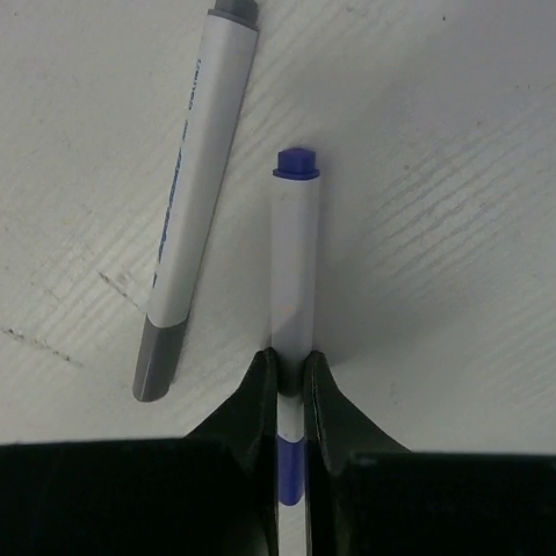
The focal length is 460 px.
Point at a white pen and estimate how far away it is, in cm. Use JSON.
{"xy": [231, 33], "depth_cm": 11.1}
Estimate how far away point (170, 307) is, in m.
0.14
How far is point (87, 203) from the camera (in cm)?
13.8
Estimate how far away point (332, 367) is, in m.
0.15
